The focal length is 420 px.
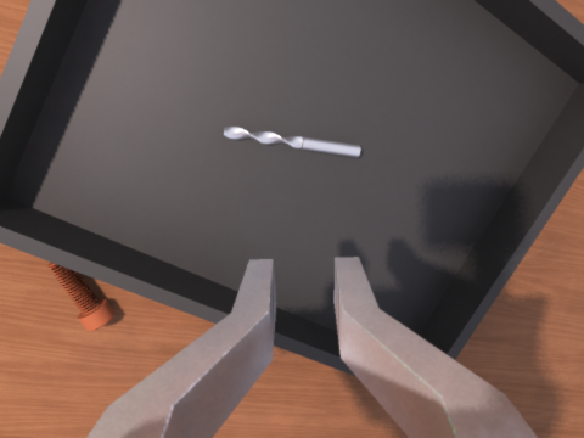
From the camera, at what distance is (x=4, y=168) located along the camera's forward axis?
188 millimetres

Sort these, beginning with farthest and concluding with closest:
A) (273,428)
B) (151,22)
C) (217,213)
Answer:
1. (273,428)
2. (217,213)
3. (151,22)

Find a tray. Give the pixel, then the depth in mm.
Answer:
(198, 202), 220 mm

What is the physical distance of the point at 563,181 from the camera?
0.708 feet

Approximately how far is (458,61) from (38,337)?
10.61 inches

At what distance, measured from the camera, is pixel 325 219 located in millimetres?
234

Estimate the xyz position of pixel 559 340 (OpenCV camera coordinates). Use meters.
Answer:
(0.191, 0.086, 0.291)

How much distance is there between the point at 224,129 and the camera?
0.679 ft

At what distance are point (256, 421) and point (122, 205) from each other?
0.160m

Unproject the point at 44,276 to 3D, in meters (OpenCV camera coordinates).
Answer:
(-0.128, 0.030, 0.222)

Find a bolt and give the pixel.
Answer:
(84, 298)

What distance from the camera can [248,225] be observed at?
228mm

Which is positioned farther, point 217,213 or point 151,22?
point 217,213

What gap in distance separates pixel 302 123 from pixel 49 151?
0.400ft

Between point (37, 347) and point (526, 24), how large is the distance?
12.10 inches

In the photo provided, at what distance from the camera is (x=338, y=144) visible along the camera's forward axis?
0.217m

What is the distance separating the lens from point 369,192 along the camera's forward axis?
0.233m

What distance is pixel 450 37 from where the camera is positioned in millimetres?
215
